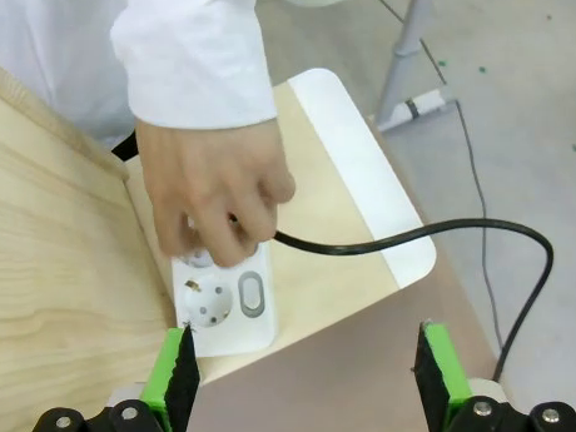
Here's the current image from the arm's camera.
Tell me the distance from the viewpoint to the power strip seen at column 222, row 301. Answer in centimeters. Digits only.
31.2
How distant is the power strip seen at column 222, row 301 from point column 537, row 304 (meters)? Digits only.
1.215
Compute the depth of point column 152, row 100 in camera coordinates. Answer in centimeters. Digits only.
22.5
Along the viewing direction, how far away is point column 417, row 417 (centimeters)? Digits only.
36.8
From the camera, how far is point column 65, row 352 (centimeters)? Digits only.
17.3
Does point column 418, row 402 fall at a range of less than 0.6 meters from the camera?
Yep
